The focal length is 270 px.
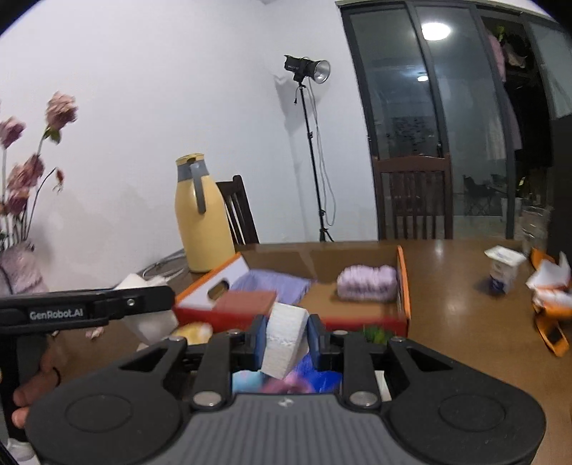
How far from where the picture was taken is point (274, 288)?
470 millimetres

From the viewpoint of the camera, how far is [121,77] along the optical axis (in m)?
0.64

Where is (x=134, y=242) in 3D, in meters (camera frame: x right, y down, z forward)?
(-0.520, -0.056, 0.796)

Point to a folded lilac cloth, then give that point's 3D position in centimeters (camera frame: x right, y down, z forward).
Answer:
[275,286], at (-2.0, 5.0, 47.5)

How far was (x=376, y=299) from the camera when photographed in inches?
16.07

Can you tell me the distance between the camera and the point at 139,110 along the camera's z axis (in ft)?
2.48

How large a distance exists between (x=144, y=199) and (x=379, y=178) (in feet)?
3.48

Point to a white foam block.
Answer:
(284,338)

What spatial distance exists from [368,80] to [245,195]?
138.7 centimetres

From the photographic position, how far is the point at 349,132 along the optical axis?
69.61 inches

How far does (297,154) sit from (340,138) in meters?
0.36

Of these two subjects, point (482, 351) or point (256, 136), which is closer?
point (482, 351)

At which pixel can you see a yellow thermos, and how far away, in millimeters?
[202,222], 646 millimeters

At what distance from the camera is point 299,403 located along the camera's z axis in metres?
0.05

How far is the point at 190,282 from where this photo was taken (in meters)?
0.64

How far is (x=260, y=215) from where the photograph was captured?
158.3 centimetres

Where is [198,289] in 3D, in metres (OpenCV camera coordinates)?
(-0.149, 0.052, 0.428)

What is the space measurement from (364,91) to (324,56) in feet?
1.37

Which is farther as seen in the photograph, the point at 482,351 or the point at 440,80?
the point at 440,80

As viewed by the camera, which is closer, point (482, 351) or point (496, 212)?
point (482, 351)
